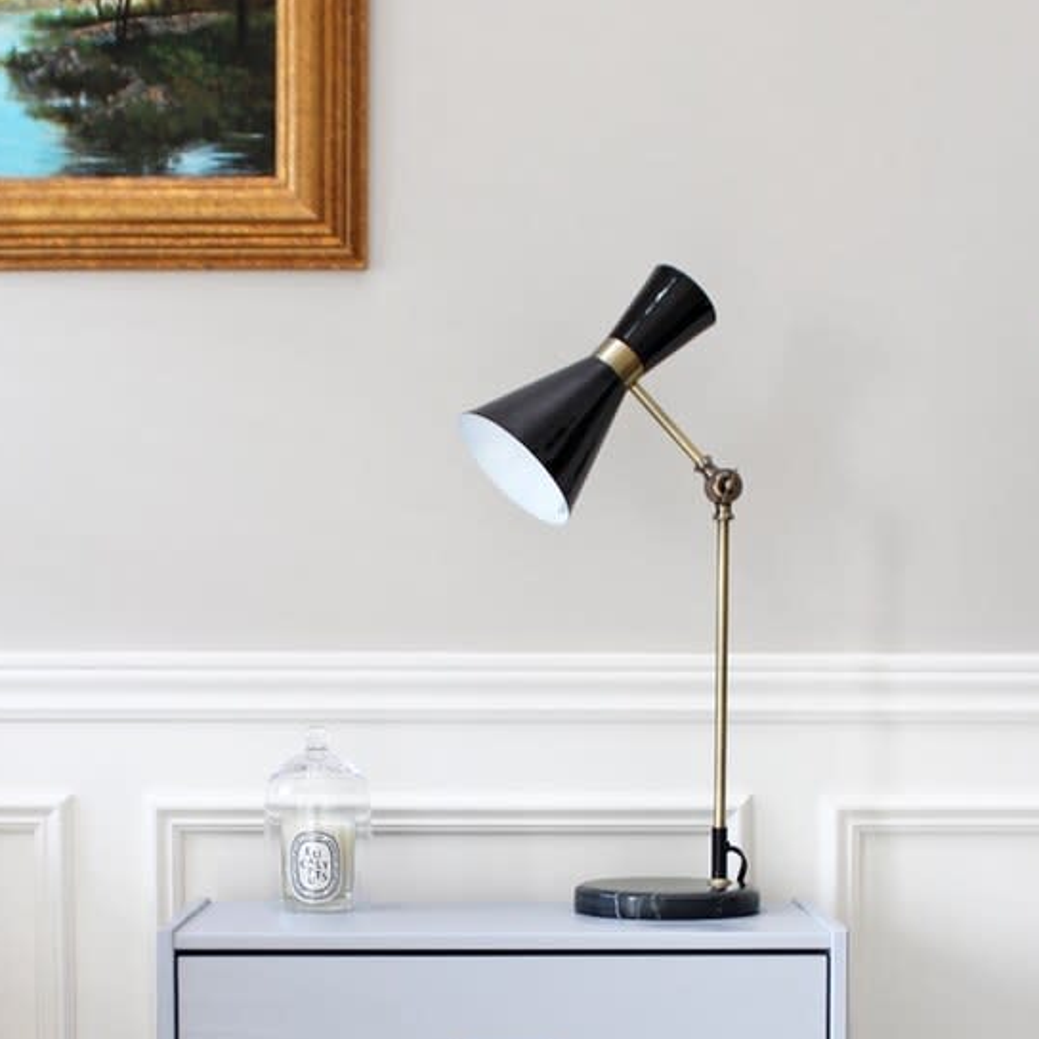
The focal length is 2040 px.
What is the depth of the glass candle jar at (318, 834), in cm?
213.9
